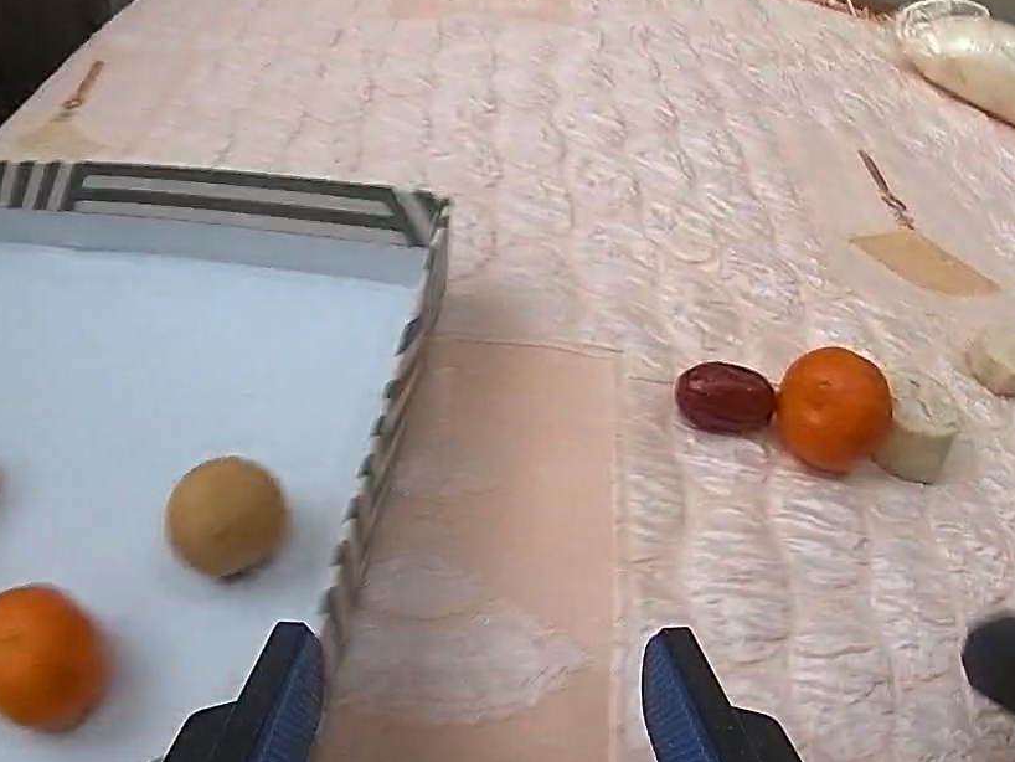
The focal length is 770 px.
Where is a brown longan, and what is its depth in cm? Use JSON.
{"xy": [226, 518], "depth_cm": 15.7}
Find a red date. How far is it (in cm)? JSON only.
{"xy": [722, 396], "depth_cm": 19.9}
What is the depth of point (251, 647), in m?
0.164
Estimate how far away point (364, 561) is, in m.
0.168
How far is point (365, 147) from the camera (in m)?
0.280
